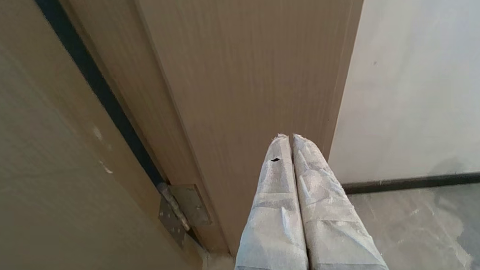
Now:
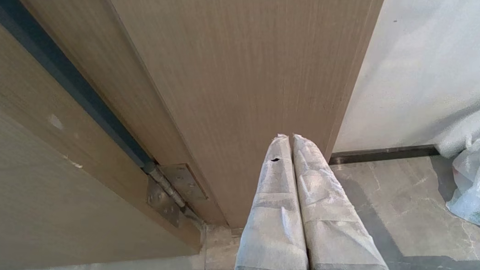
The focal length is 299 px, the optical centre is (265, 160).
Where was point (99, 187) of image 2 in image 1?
[122, 195]
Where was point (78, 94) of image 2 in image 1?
[114, 115]
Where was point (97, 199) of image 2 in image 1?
[118, 208]
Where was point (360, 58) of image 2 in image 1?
[342, 86]
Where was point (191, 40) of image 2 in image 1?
[209, 70]
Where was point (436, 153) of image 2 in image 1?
[427, 185]
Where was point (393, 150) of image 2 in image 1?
[385, 183]
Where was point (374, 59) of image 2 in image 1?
[360, 96]
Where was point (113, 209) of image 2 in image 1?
[129, 221]
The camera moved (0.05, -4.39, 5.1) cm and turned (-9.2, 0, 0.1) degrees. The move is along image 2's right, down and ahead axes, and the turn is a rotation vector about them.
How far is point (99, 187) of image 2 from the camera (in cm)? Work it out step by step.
Same point in image 1: (122, 195)
Lens distortion: small
Without the rotation = (122, 195) rotated by (9.2, 0, -0.1) degrees = (123, 147)
Disparity in y = 147 − 187 = -40 px
Pixels from centre = 147 − 160 = -13 px
Depth = (focal length × move down − pixels from centre × move ahead) ÷ disparity = (299 × (-4.39) − (-13) × 5.1) ÷ (-40) = (-1312.61 − (-66.3)) ÷ (-40) = -1246.31 ÷ (-40) = 31.2 cm
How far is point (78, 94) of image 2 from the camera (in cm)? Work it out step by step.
Same point in image 1: (114, 115)
Lens distortion: small
Without the rotation = (114, 115) rotated by (9.2, 0, -0.1) degrees = (108, 65)
Disparity in x = 108 − 78 = 30 px
Pixels from centre = 108 − 265 = -157 px
Depth = (focal length × move right − pixels from centre × move ahead) ÷ disparity = (299 × 0.05 − (-157) × 5.1) ÷ 30 = (14.95 − (-800.7)) ÷ 30 = 815.65 ÷ 30 = 27.2 cm
